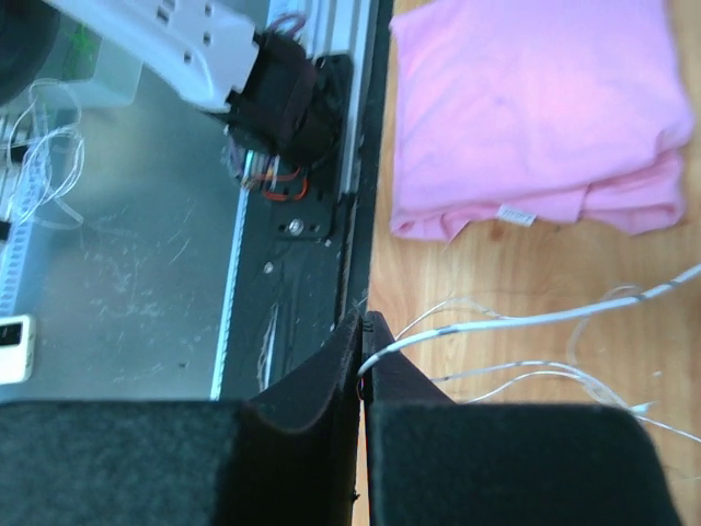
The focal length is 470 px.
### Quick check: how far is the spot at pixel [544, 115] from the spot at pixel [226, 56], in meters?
0.252

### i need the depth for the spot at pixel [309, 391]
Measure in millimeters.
84

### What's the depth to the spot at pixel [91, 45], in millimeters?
589

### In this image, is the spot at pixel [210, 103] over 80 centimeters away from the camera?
no

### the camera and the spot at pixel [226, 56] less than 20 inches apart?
yes

